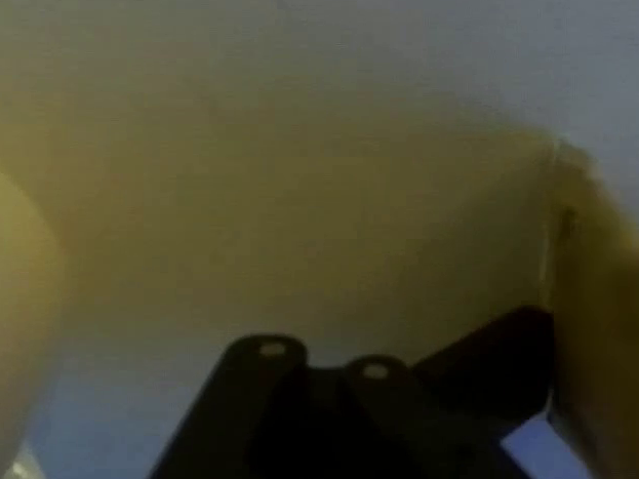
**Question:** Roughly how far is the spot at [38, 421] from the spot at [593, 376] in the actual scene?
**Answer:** 11.1 cm.

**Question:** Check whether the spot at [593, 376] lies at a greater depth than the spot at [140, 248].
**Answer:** No.

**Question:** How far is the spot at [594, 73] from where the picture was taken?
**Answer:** 13.7 cm.

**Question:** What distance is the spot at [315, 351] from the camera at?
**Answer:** 15.7 cm.

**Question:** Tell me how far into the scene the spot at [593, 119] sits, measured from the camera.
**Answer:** 14.0 cm.

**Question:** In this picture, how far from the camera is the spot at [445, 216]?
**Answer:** 14.7 cm.

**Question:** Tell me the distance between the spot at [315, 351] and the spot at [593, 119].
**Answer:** 7.3 cm.

